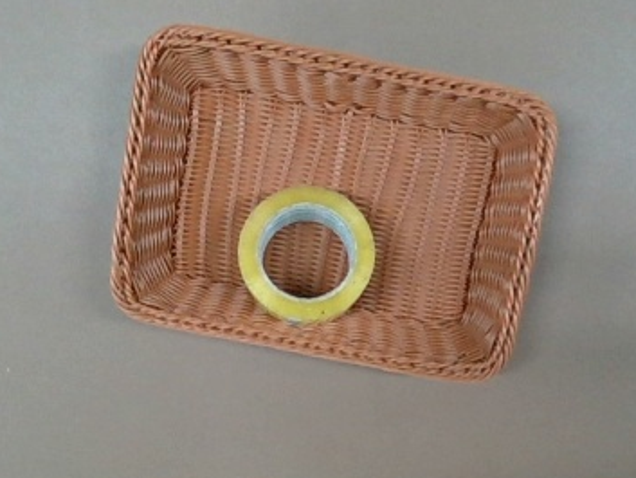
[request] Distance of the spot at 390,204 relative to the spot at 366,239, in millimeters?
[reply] It's about 51 mm.
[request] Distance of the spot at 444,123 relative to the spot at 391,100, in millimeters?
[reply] It's about 50 mm.
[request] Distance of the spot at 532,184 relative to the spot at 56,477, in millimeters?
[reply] It's about 465 mm.
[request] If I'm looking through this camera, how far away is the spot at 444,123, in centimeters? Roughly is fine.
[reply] That's 56 cm.
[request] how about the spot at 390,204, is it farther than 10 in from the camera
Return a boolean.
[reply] True
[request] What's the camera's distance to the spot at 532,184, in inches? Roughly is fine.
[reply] About 20 in from the camera.
